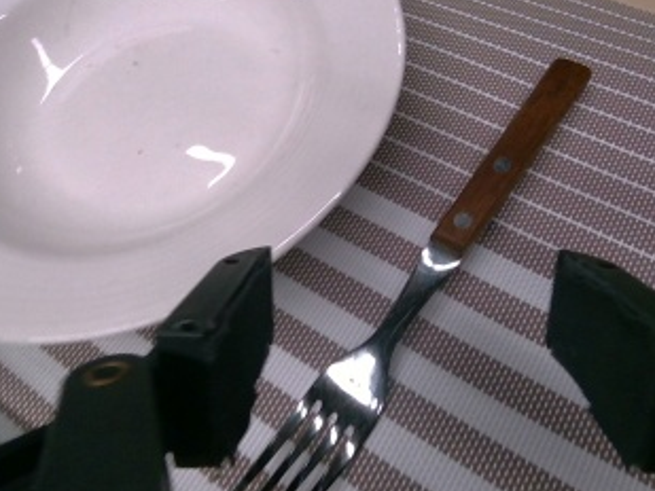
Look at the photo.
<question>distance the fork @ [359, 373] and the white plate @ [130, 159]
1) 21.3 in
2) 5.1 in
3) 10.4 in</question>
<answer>2</answer>
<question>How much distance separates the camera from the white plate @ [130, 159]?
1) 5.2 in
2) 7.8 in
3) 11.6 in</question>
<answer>2</answer>
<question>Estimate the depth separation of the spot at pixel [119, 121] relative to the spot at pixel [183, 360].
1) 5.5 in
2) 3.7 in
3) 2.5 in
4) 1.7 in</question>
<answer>1</answer>
